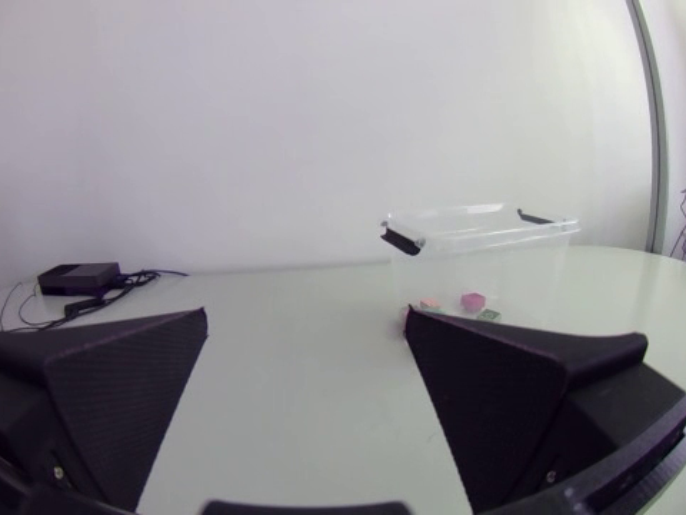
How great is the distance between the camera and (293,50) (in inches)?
26.17

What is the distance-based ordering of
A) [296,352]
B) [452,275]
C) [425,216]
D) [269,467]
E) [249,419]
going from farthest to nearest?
1. [425,216]
2. [296,352]
3. [452,275]
4. [249,419]
5. [269,467]

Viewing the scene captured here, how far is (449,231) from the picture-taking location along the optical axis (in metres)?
0.53

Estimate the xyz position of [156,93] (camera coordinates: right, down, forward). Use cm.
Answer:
(-46.9, -41.6, 64.9)

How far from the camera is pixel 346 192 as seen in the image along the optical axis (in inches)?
30.87

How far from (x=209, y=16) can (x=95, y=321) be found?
0.78 meters

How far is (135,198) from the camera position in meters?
0.72

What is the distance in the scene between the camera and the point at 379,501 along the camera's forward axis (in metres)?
0.22

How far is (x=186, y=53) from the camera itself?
24.74 inches

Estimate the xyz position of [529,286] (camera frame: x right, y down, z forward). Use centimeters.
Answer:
(29.6, 5.1, 45.2)

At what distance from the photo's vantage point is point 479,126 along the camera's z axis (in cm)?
77.1

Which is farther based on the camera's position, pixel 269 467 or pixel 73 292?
pixel 73 292

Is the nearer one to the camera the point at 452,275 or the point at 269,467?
the point at 269,467

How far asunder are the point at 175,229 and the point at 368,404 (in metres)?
0.67

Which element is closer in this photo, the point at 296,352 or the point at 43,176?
the point at 296,352

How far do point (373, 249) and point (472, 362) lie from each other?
76.5 centimetres

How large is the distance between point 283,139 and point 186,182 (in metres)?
0.27

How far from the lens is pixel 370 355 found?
1.463 ft

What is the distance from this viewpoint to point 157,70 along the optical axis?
0.63 m

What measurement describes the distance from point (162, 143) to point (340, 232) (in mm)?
515

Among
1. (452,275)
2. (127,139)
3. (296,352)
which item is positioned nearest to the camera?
(452,275)

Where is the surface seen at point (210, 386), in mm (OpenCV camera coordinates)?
(-167, 172, 374)

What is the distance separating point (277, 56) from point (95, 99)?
1.750ft
